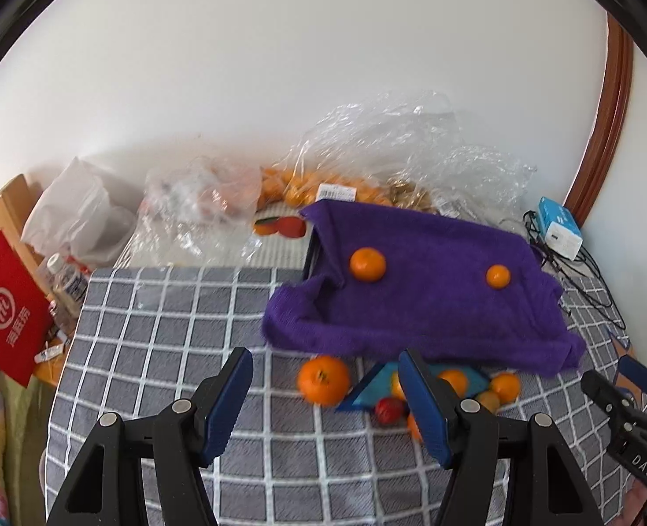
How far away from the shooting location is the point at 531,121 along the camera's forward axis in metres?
0.376

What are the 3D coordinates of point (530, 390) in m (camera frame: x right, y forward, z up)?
(0.229, 0.208, -0.136)

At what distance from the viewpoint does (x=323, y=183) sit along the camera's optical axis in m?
0.401

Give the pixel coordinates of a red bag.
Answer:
[8, 307]

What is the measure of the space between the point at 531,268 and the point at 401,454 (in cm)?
31.8

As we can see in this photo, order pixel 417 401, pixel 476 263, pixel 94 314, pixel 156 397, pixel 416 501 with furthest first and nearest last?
pixel 476 263
pixel 94 314
pixel 156 397
pixel 416 501
pixel 417 401

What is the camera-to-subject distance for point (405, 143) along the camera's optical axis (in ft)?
1.319

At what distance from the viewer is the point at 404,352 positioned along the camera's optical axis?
0.102 metres

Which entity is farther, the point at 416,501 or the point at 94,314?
the point at 94,314

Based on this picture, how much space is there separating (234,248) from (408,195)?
0.272 meters

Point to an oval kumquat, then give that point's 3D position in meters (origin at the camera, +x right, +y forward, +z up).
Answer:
[497,276], at (0.223, 0.294, -0.014)

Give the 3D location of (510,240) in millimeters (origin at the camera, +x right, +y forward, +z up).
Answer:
(291, 349, 40)

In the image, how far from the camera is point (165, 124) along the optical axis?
1.274ft

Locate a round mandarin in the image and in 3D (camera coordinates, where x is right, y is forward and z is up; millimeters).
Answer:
[367, 264], at (48, 289, -1)

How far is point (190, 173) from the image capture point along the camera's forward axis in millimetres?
330

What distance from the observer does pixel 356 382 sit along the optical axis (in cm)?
22.1

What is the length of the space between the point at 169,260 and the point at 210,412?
277 mm

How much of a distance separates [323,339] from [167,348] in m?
0.157

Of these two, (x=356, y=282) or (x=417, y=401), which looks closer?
(x=417, y=401)

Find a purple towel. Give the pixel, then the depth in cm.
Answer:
(423,285), 30.4 cm

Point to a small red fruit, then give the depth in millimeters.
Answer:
[390,409], 191 millimeters

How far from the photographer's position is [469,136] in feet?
1.373
